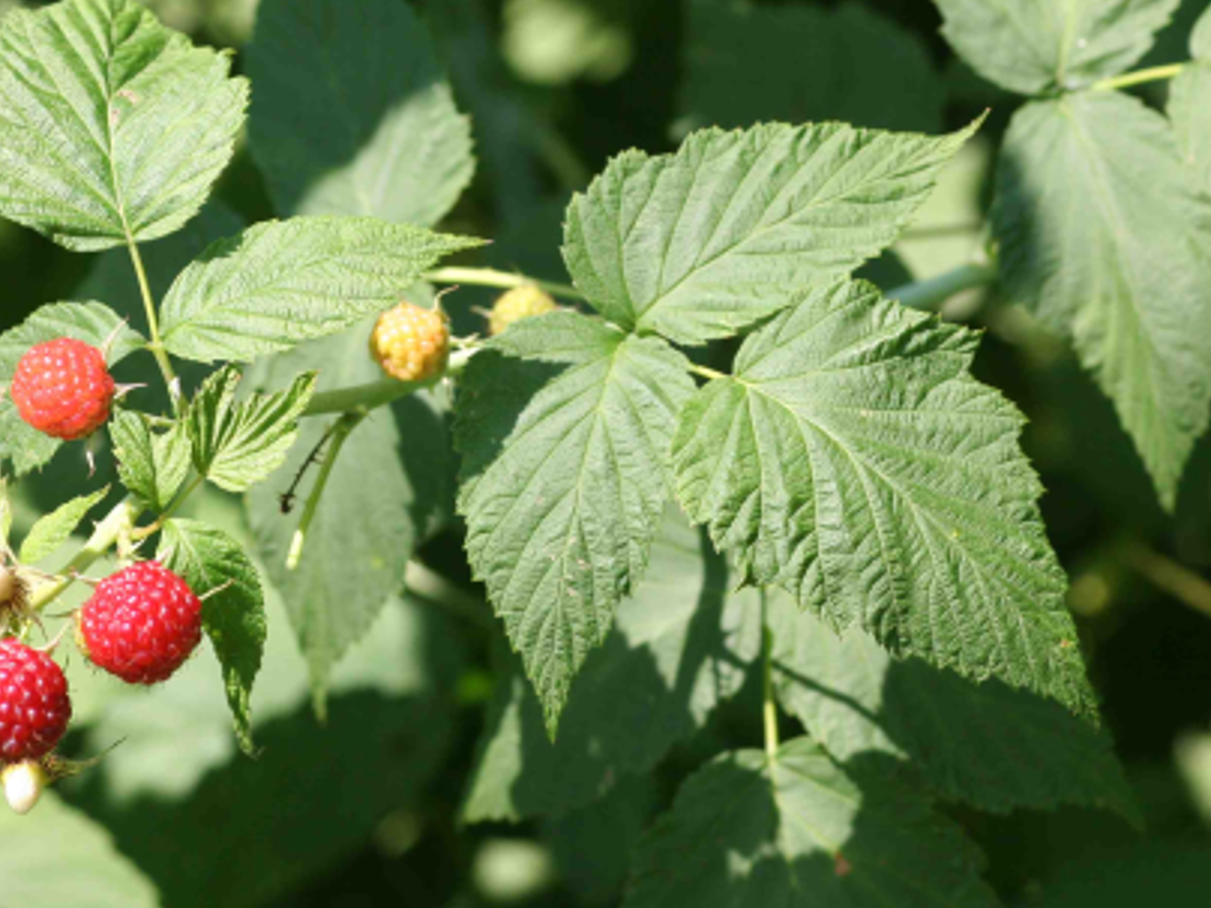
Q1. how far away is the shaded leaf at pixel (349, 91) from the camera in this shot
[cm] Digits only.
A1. 33.3

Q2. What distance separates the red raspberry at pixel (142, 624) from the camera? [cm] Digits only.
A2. 25.4

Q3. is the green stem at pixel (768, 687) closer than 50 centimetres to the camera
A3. yes

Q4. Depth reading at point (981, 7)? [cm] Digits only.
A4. 33.7

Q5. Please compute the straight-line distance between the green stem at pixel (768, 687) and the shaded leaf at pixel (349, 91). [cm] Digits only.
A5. 11.2

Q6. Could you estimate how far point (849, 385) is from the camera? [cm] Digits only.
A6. 28.0

